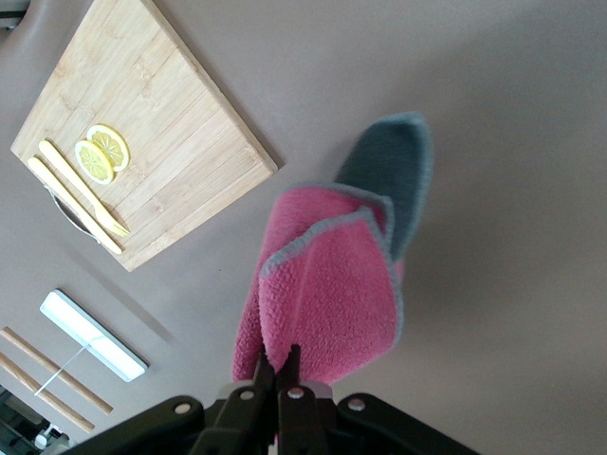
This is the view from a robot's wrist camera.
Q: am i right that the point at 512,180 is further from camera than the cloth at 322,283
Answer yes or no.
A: yes
